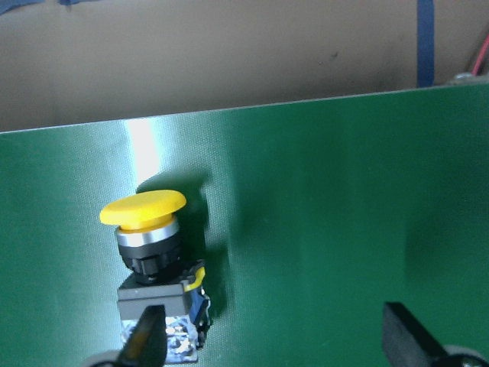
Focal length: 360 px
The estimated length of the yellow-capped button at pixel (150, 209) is 4 cm.
